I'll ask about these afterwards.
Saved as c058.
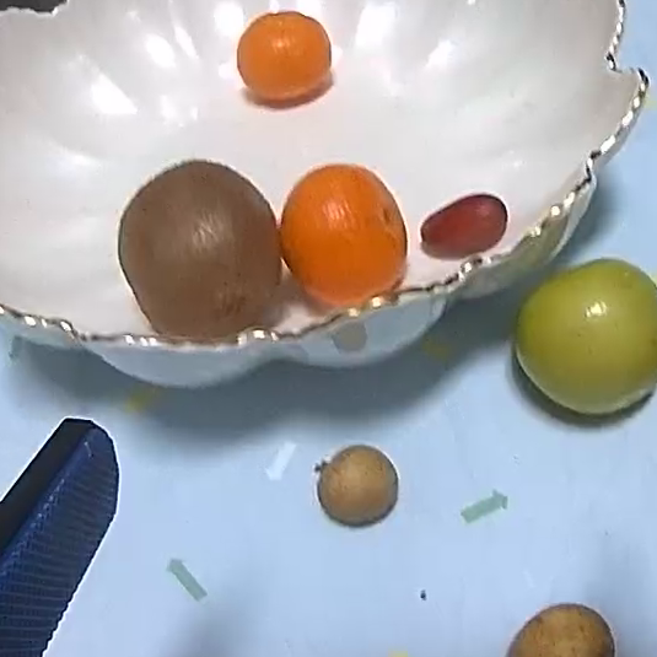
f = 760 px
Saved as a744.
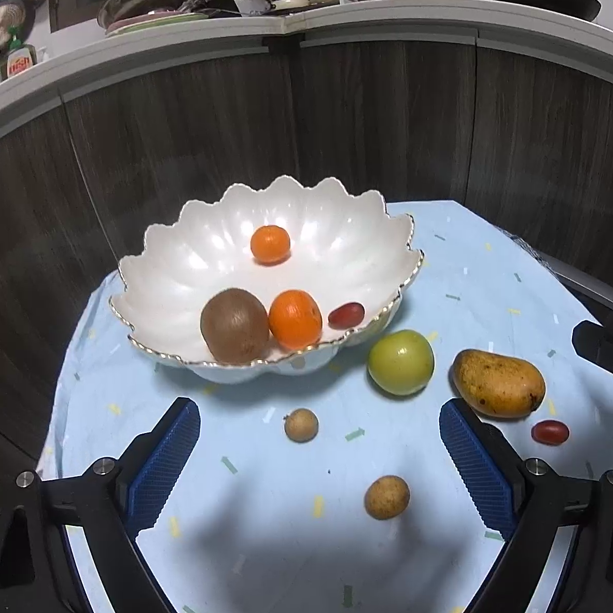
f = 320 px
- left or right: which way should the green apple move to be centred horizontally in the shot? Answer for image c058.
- Left.
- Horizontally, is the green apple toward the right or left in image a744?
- Right.
